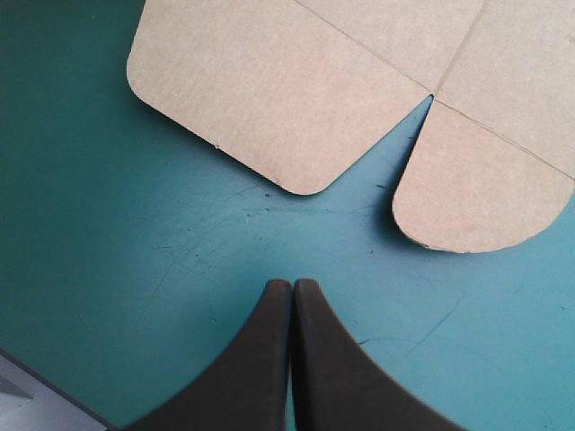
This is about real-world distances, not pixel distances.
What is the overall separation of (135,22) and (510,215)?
24.0 centimetres

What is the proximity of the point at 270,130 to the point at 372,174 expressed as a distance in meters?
0.066

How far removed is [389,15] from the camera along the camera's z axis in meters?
0.249

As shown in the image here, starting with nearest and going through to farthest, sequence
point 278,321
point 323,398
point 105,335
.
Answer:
point 323,398, point 278,321, point 105,335

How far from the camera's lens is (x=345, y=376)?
0.075m

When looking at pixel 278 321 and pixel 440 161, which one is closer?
pixel 278 321

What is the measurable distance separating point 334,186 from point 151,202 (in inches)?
4.13

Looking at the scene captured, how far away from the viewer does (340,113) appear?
0.800ft

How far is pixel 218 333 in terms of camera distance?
0.243m

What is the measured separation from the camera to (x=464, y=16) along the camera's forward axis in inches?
10.01

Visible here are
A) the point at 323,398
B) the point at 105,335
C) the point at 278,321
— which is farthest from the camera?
the point at 105,335

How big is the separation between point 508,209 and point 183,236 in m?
0.179

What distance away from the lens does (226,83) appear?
240 mm

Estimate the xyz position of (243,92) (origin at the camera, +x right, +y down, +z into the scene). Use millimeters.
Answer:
(-24, -56, 240)

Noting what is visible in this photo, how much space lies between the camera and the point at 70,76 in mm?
258

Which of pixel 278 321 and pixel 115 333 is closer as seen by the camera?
pixel 278 321

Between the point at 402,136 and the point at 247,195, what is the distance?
0.095m

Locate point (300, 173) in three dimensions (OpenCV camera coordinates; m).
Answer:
(0.008, -0.011, 0.241)

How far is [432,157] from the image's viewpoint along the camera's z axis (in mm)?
245

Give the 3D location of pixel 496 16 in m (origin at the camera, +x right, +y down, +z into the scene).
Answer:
(0.120, -0.102, 0.256)

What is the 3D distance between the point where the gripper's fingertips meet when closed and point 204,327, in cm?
13.5

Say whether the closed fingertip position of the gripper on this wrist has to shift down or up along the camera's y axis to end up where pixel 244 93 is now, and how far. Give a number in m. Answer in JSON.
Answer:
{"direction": "up", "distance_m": 0.087}

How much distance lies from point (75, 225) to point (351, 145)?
0.158 meters

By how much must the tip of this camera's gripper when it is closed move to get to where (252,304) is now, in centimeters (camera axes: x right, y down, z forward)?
(-2.0, 2.9, 12.4)

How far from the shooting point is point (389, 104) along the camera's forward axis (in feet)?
0.810

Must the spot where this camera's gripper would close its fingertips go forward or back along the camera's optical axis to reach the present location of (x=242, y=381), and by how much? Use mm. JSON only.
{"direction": "back", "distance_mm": 50}

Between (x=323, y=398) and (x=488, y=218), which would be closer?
(x=323, y=398)
